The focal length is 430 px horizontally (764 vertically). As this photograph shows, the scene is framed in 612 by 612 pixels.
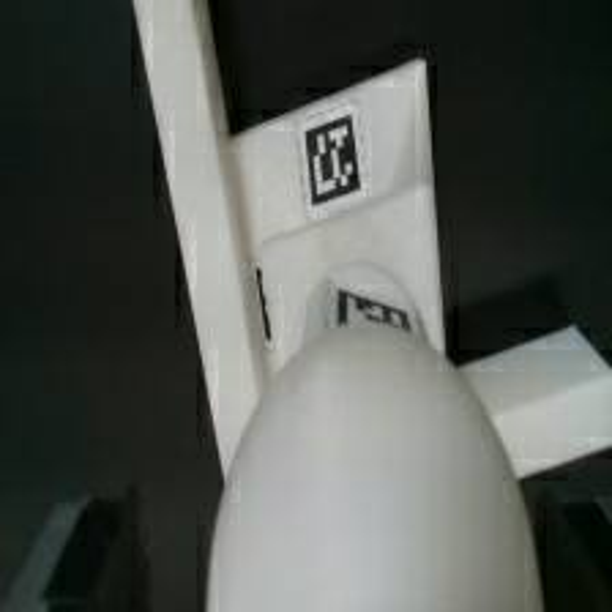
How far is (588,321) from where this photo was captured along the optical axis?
0.214 metres

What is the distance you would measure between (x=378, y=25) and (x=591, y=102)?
0.324 feet

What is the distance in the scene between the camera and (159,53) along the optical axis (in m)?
0.157

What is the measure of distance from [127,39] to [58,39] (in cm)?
2.8

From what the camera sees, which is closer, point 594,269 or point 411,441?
point 411,441

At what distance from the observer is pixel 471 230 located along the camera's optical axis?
0.204 metres

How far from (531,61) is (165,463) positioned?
0.205m

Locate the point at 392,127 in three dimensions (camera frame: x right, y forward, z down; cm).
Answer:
(3.4, 17.8, -4.0)

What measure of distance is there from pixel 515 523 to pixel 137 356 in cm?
18.0

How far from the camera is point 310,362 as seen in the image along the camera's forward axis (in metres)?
0.085

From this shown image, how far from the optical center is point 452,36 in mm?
188

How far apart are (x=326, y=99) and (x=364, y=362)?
0.378 feet

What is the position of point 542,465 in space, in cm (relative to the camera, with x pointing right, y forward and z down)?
(10.3, 19.3, 4.1)

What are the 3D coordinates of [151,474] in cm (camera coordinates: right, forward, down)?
(-8.2, 22.4, 5.0)

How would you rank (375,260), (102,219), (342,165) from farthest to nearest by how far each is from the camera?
(102,219) → (342,165) → (375,260)

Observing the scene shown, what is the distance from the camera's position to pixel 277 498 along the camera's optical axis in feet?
0.251

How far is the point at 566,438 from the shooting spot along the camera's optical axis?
0.191 metres

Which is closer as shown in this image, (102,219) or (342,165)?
(342,165)

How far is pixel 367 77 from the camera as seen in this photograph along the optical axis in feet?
0.623

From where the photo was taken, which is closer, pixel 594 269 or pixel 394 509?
pixel 394 509

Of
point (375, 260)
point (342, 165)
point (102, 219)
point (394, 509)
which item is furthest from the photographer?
point (102, 219)

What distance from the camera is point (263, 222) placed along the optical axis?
0.184m

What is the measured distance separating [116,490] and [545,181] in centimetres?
22.8
